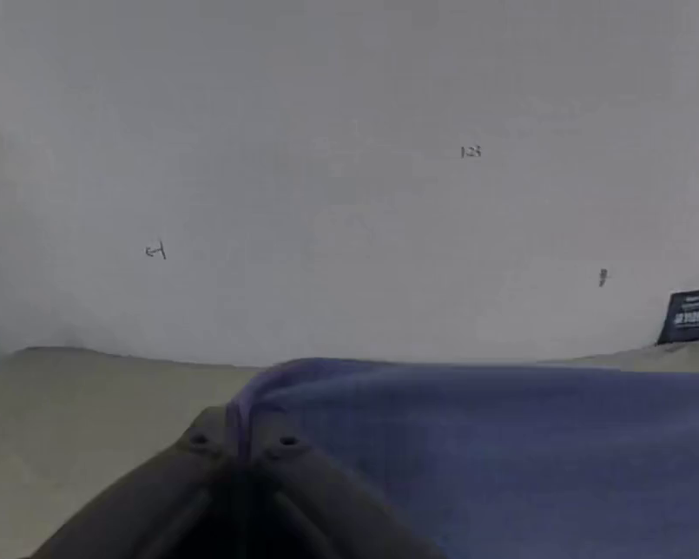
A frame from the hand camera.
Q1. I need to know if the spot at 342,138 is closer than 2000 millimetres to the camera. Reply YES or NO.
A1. YES

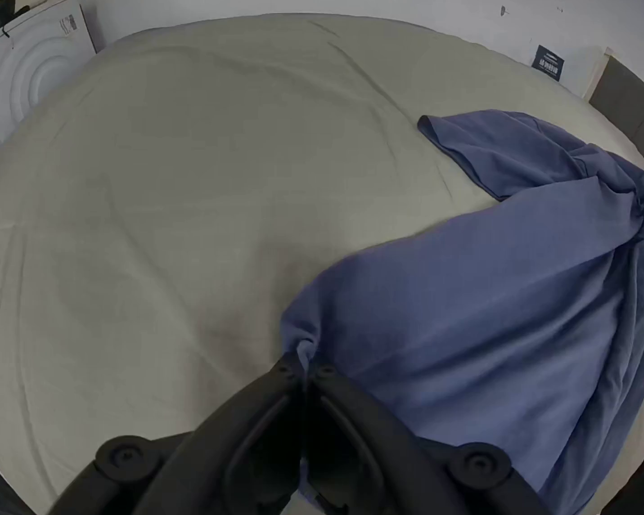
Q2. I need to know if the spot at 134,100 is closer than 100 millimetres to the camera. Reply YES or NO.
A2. NO

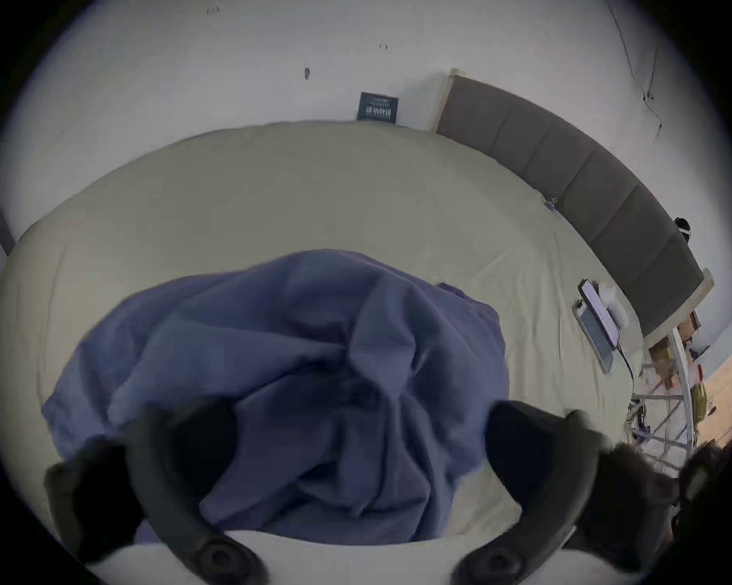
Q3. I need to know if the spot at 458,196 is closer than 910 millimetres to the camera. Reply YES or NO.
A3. YES

